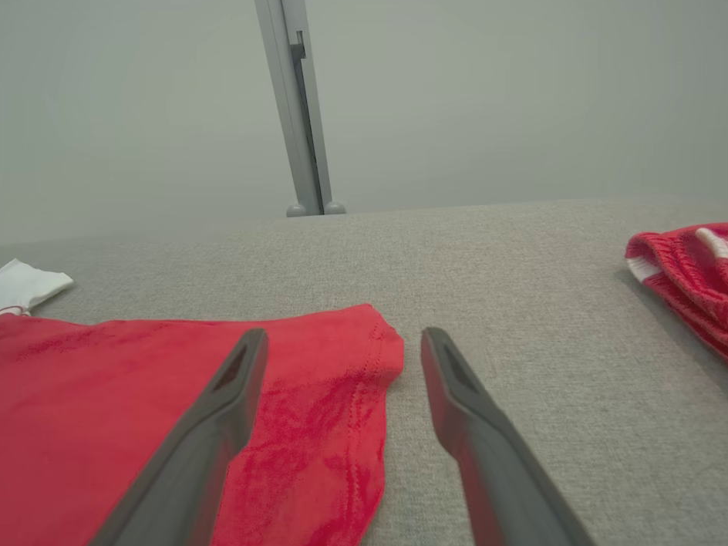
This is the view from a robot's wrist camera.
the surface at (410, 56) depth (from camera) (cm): 58
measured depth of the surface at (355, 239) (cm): 33
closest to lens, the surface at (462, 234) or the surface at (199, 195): surface at (462, 234)
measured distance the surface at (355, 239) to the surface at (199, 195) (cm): 51
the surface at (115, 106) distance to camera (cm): 63
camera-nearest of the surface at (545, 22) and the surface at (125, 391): surface at (125, 391)
